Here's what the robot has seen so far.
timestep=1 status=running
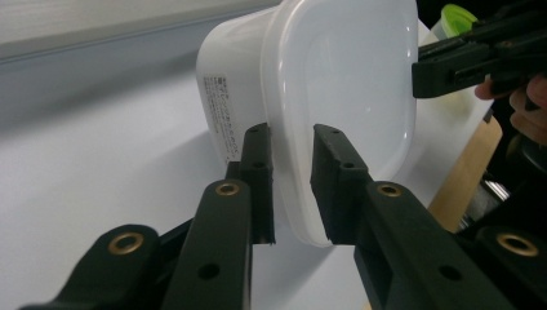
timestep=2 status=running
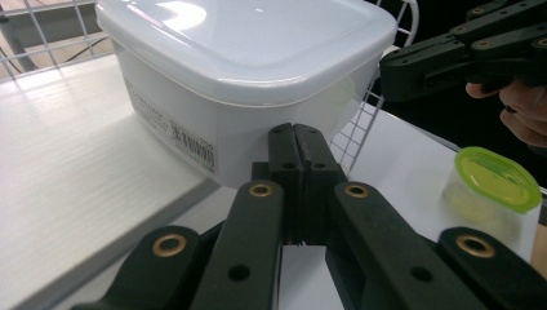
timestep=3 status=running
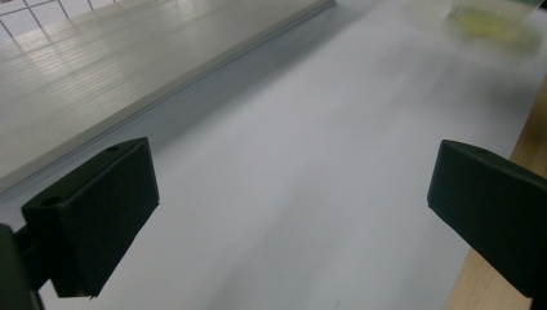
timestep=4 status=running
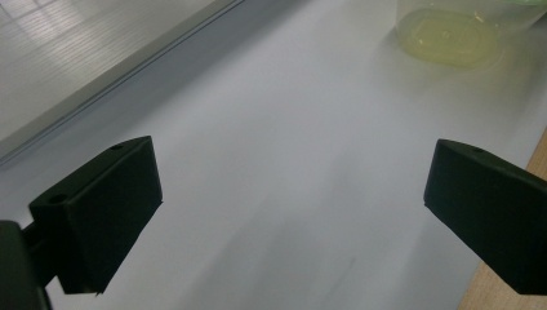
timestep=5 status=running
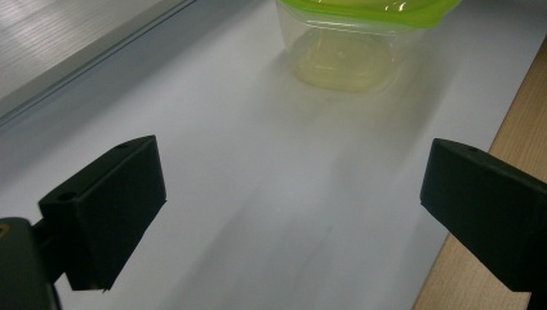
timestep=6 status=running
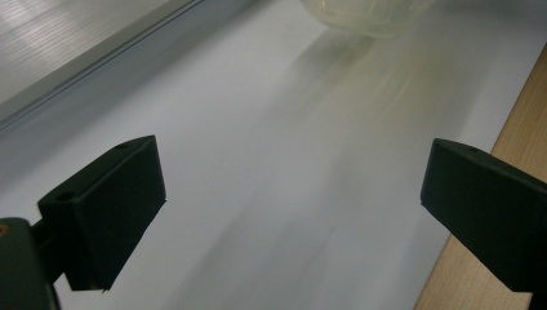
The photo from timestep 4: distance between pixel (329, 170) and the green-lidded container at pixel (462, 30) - 0.165 meters
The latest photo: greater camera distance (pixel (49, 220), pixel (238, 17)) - pixel (238, 17)
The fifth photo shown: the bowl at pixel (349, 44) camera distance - 0.205 meters
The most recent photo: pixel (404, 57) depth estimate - 0.199 meters
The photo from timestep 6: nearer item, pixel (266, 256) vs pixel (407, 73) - pixel (266, 256)
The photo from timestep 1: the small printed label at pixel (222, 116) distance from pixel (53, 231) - 0.096 meters
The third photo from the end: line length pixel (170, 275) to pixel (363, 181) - 0.110 meters
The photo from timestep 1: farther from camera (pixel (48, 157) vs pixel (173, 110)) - pixel (173, 110)
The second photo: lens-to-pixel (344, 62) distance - 0.137 meters
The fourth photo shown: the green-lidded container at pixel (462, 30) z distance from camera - 0.215 meters
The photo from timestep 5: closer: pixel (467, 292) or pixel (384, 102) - pixel (467, 292)
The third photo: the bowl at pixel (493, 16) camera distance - 0.322 meters
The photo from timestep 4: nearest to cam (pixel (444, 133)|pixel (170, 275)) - pixel (170, 275)
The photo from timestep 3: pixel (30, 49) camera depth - 0.244 meters
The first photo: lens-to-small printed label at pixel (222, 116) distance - 0.152 meters
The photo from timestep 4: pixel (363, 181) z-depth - 0.155 meters
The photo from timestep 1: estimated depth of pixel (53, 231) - 0.129 meters
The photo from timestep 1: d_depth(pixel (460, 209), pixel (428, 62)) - 0.109 meters
